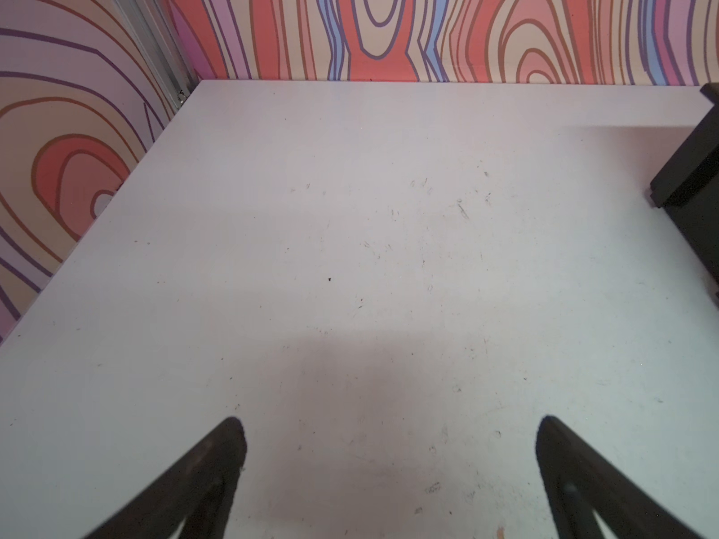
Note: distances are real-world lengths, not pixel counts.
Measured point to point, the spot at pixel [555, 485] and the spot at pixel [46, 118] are 44.4 cm apart.
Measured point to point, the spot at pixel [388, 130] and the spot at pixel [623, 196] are 22.9 cm apart.
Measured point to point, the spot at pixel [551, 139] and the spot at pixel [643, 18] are 20.5 cm apart.
